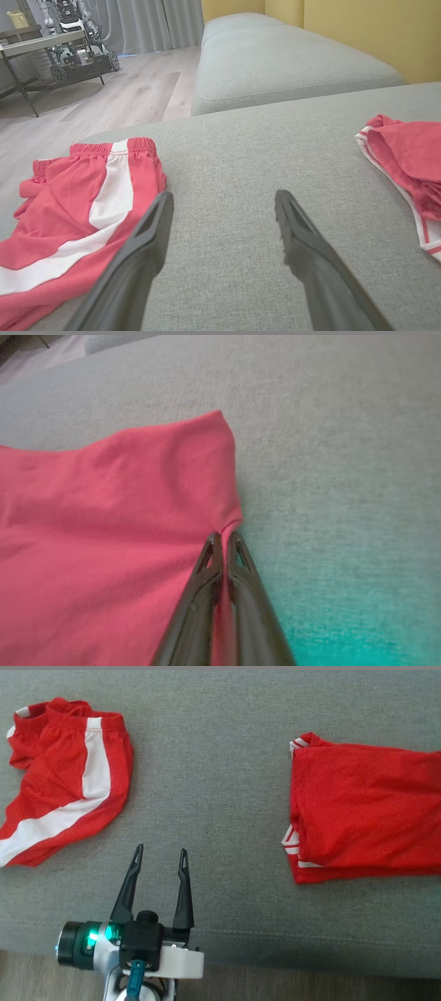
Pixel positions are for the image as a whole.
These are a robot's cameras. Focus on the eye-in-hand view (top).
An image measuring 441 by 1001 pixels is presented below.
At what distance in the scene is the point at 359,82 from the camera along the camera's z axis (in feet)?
2.138

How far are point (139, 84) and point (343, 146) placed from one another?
2.193 metres

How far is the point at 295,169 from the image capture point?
28.5 centimetres

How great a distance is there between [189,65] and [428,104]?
2467mm

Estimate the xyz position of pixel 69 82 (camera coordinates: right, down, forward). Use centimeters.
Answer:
(-142.9, -78.6, 240.0)

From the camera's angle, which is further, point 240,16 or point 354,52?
point 240,16

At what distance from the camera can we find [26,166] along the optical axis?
1.269 meters

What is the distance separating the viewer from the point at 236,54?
90.1 cm

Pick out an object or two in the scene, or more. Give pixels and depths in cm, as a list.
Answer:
- wooden floor [43, 134]: 158.4 cm
- yellow sofa [412, 18]: 61.8 cm

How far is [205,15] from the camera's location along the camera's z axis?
2595 millimetres

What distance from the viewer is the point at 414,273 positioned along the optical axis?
183mm

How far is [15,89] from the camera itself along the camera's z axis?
225.4cm

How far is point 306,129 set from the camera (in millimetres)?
355

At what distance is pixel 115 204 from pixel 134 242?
189 mm

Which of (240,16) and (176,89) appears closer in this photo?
(176,89)

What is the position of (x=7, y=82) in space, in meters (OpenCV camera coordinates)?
(-1.854, -0.714, 2.159)

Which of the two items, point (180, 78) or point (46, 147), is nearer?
point (46, 147)

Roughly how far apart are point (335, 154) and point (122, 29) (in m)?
3.903
